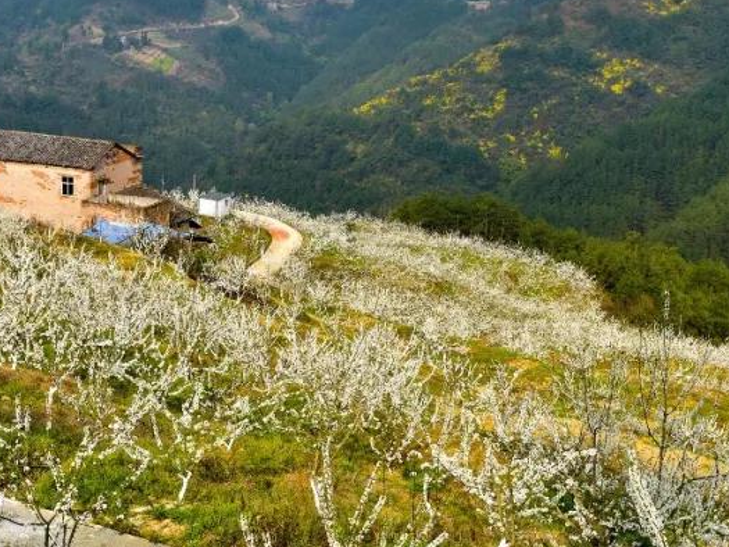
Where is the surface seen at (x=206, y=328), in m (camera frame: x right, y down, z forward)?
(-4.90, 1.70, 26.30)

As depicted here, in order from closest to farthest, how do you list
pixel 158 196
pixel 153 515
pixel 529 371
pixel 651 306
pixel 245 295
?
1. pixel 153 515
2. pixel 529 371
3. pixel 245 295
4. pixel 158 196
5. pixel 651 306

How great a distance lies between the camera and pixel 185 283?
1336 inches

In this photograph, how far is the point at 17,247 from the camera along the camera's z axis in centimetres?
3296

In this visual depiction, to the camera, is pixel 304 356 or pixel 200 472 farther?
pixel 304 356

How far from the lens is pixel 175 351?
25.3 m

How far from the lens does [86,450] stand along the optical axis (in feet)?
42.7

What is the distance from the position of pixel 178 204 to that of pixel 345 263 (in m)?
14.2

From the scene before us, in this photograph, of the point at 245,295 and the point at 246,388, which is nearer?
the point at 246,388

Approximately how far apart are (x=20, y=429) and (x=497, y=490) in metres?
8.93

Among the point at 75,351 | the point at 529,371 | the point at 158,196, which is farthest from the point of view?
the point at 158,196

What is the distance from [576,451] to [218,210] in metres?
63.8

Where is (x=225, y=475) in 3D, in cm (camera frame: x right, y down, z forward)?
(-288, 422, 1760)

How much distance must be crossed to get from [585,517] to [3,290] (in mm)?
15371

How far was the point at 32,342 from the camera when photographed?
21797 millimetres

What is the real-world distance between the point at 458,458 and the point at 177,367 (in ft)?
20.5

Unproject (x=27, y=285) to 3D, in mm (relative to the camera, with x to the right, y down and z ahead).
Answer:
(-9575, 319, 23434)

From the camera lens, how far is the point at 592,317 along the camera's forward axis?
59.8 m

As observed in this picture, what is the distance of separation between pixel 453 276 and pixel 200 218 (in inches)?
812

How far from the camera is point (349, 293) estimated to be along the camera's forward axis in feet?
164

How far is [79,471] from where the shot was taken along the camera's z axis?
1617 cm

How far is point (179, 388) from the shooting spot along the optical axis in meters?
21.4

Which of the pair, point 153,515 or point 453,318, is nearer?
point 153,515
